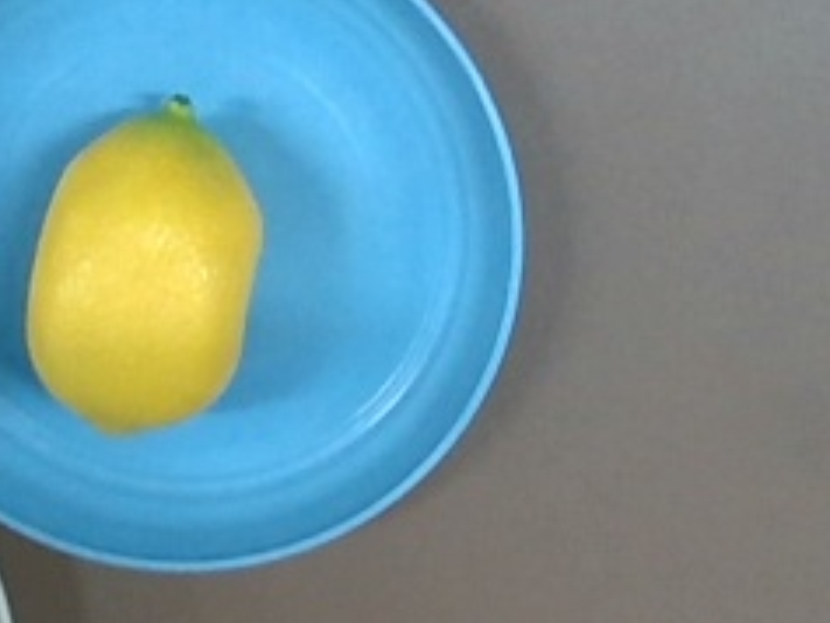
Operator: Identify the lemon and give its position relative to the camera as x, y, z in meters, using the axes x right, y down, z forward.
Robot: (-0.062, -0.020, 0.344)
